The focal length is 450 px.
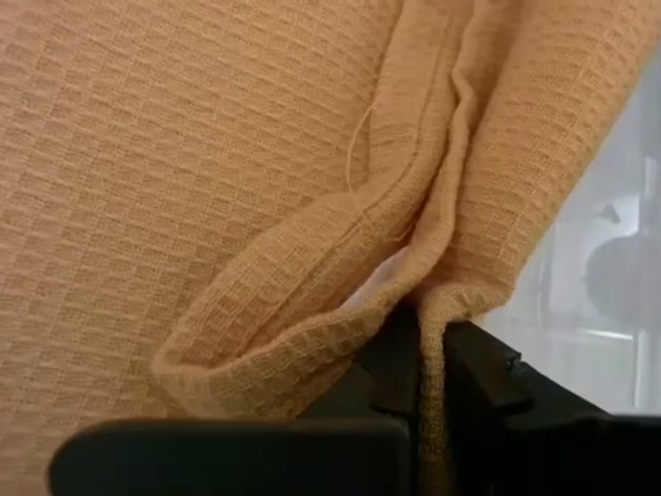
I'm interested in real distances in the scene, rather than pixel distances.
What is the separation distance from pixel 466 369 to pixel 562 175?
5.7 cm

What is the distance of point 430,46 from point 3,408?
124 millimetres

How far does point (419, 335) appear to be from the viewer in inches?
3.33

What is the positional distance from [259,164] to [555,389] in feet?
0.26

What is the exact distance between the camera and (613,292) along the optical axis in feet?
0.48

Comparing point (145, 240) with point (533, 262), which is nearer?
point (145, 240)

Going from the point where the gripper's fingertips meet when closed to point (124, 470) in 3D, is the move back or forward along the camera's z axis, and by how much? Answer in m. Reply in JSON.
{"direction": "back", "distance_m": 0.070}

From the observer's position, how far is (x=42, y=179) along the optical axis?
3.58 inches

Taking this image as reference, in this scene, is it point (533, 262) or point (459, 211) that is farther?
point (533, 262)

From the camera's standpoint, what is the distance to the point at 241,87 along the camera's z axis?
10.5cm

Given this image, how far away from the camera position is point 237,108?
105mm

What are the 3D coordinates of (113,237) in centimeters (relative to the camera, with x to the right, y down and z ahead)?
(-4.4, -0.2, 9.5)

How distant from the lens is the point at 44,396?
3.54 inches

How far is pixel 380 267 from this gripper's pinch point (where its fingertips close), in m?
0.02

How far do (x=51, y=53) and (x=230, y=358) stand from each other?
70 mm

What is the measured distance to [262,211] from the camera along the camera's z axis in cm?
10.7

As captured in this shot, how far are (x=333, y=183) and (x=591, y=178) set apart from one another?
93 mm

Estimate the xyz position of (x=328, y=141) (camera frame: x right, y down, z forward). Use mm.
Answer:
(0, -27, 113)

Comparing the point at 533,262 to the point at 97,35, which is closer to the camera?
the point at 97,35

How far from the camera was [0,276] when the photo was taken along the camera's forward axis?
0.09m

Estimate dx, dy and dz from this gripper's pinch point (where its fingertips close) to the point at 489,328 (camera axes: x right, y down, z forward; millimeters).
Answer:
(25, 3, 18)

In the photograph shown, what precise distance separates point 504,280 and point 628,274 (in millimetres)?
83

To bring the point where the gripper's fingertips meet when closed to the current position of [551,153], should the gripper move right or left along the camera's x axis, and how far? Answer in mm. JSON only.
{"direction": "right", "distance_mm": 29}

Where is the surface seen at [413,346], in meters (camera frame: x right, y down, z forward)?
(0.015, 0.018, 0.079)

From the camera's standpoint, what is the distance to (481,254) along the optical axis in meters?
0.10
